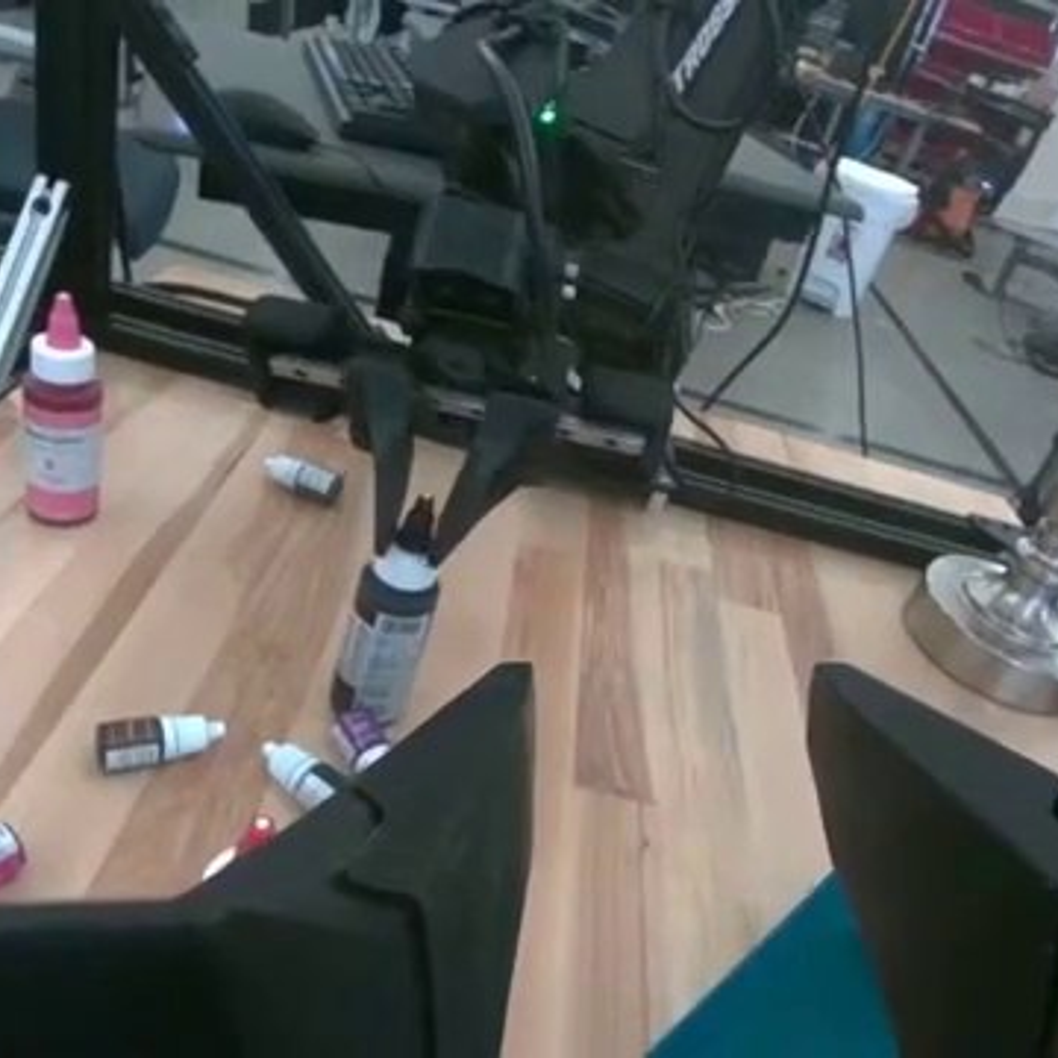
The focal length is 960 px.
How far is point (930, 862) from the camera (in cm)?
7.7
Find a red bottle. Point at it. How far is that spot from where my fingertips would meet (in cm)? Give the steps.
Where the fingertips would meet: at (673, 696), depth ≈ 10.9 cm
Red bottle: at (60, 383), depth ≈ 45.0 cm
Ahead = object depth − fingertip depth = 45.0 − 10.9 = 34.1 cm
Right of the fingertips ≈ -25.7 cm
Down from the fingertips ≈ -9.0 cm
Straight-line distance = √(ahead² + right² + down²) = √(34.1² + (-25.7)² + (-9.0)²) = 43.6 cm
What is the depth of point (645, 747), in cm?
48.1
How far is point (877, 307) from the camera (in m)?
4.530
